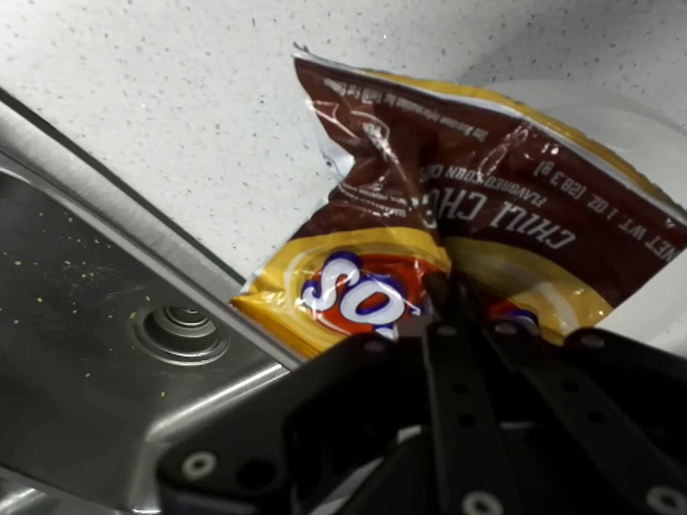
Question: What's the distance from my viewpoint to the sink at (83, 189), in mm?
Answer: 339 millimetres from the camera.

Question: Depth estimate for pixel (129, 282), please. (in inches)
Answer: 17.6 inches.

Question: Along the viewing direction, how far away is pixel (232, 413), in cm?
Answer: 10.1 centimetres from the camera.

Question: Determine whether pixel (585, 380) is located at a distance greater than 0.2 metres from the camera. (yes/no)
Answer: No.

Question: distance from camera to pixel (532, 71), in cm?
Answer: About 29.0 centimetres from the camera.

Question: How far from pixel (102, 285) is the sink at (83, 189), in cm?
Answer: Looks like 13.2 centimetres.

